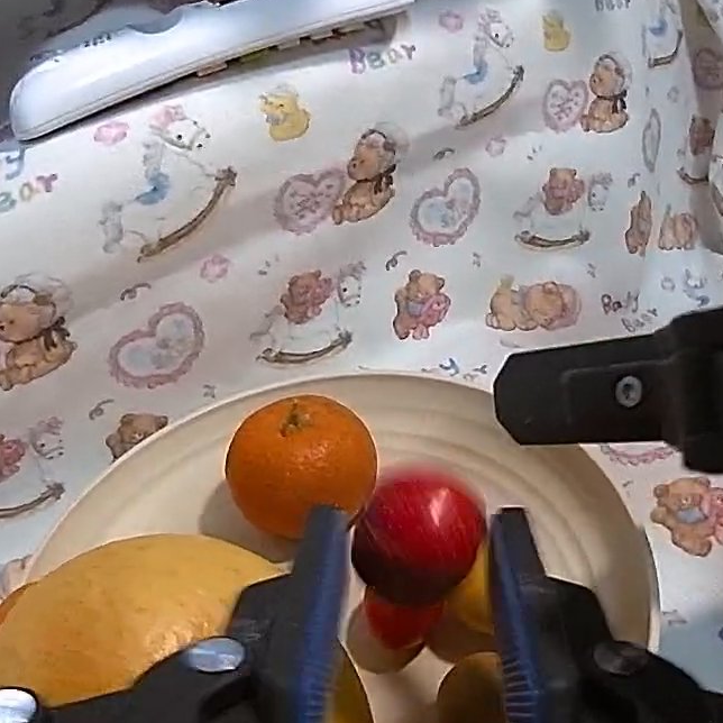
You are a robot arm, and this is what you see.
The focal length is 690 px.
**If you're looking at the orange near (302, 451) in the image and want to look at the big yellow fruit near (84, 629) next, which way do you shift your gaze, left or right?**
left

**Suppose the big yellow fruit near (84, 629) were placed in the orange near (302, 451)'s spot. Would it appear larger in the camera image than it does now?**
no

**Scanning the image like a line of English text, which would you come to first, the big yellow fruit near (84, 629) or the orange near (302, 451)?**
the big yellow fruit

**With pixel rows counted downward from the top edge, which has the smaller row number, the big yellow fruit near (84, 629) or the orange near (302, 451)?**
the orange

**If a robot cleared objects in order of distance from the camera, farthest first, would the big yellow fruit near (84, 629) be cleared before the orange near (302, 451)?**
no

